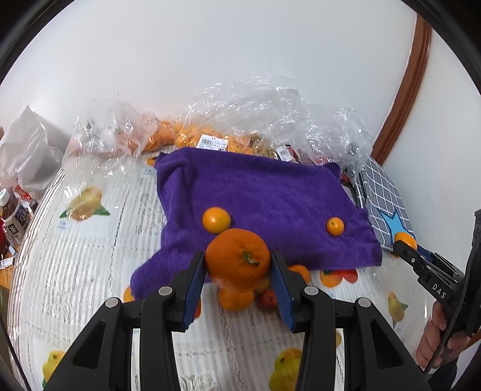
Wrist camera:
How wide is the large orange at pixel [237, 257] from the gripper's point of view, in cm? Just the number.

3.9

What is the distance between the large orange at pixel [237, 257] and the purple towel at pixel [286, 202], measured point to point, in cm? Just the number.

23.4

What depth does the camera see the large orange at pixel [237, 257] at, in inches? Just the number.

3.9

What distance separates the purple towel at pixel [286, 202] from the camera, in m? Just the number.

0.315

